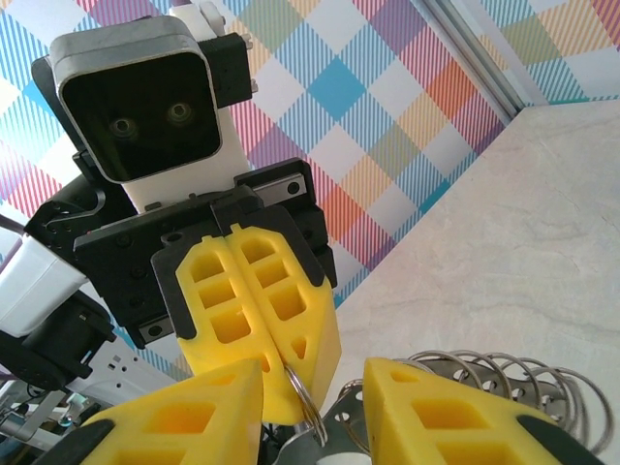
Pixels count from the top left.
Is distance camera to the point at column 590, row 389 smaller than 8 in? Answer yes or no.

no

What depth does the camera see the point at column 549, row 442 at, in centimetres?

Its depth is about 5.7 cm.

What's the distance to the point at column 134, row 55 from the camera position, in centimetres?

About 10.6 cm.

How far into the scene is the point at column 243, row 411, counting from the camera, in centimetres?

Estimated at 7.1 cm.

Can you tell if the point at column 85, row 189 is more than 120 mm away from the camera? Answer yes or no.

yes

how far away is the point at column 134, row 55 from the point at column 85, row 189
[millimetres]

I get 182 mm.

